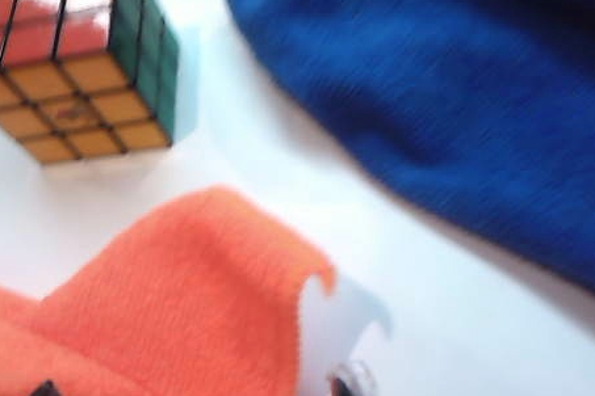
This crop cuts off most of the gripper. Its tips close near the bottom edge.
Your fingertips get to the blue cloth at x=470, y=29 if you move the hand 3 in to the right, 0 in up and 5 in forward.
